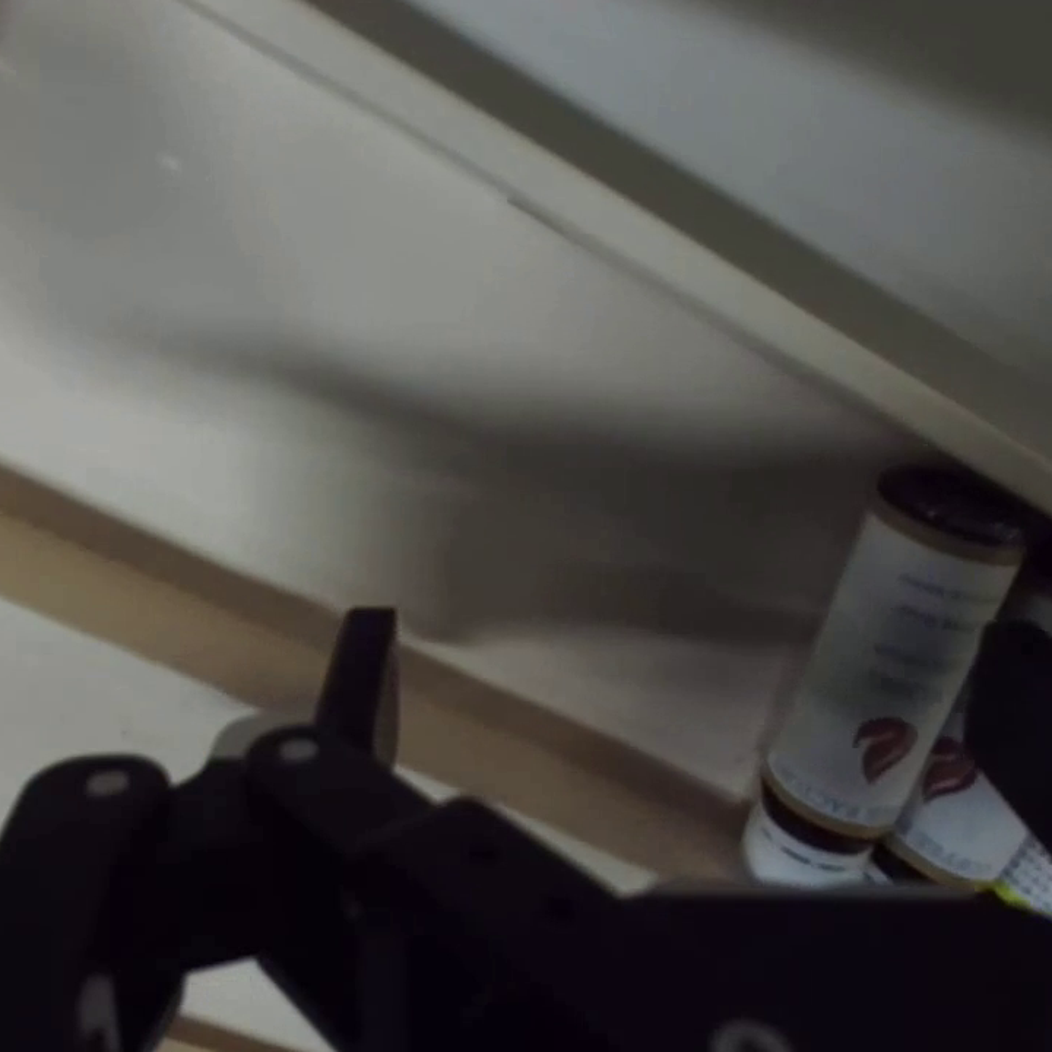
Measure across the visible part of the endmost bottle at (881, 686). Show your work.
True size: about 2.3 cm
Opposite edges: (810, 656), (948, 715)
Size in pixels = sqrt((948 - 810)^2 + (715 - 656)^2) = 150 px
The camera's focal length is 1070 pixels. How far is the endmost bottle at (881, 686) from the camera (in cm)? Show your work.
Depth = focal length * true size / size in pixels = 1070 * 2.3 / 150 = 16.4 cm
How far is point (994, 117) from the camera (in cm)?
15.0
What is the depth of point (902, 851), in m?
0.189
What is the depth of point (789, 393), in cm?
16.5
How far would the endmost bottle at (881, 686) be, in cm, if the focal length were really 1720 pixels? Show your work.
Depth = focal length * true size / size in pixels = 1720 * 2.3 / 150 = 26.4 cm
